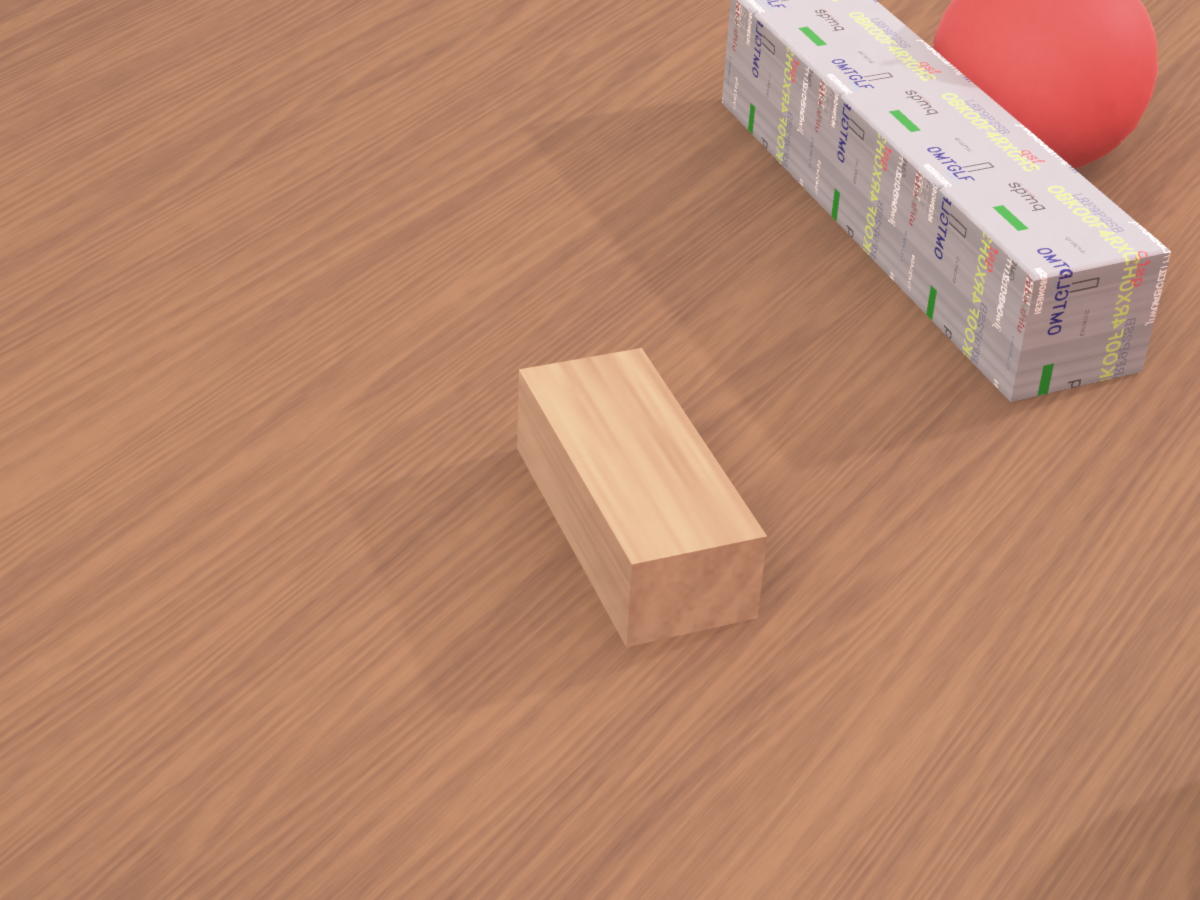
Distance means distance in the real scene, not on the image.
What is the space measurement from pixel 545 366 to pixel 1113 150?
0.821ft

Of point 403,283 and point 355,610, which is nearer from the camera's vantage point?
point 355,610

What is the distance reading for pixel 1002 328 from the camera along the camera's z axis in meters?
0.565

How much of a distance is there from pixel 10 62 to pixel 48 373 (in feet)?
0.604

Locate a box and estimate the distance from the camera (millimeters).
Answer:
(947,193), 578 millimeters

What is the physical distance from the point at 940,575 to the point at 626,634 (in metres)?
0.082

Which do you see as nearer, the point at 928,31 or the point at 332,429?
the point at 332,429

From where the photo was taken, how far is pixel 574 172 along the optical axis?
66.0cm

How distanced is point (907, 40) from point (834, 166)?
51 mm

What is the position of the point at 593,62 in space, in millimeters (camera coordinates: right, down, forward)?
(-2, -132, 720)

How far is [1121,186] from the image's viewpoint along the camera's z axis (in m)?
0.667

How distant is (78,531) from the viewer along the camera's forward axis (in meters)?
0.511

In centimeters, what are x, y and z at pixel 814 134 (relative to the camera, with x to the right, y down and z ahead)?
(6.5, -9.6, 64.3)

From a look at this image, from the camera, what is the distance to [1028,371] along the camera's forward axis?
56.5 centimetres

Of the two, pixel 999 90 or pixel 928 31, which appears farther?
pixel 928 31

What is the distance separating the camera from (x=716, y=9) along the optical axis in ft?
2.486

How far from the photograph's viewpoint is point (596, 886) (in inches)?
16.87

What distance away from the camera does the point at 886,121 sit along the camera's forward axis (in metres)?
0.610
